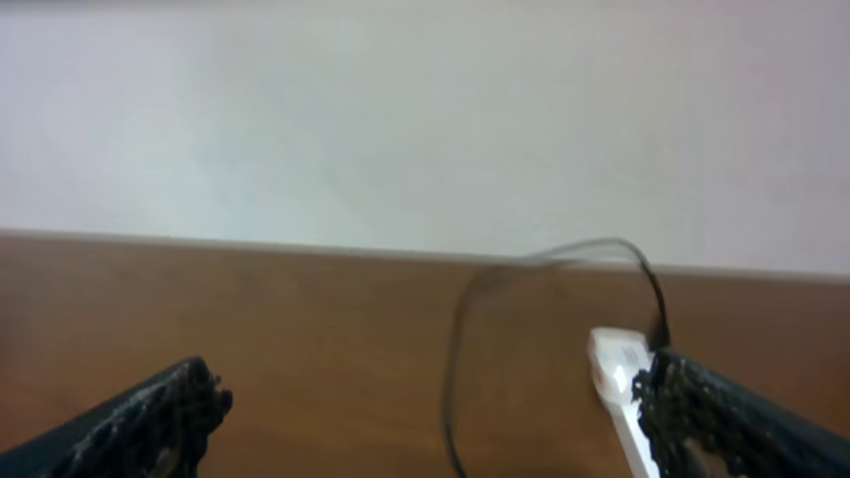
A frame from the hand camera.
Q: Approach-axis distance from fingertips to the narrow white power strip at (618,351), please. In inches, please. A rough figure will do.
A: Around 8 inches
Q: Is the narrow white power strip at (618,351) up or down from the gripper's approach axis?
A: Down
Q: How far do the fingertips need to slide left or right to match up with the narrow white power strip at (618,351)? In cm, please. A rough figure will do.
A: 16 centimeters right
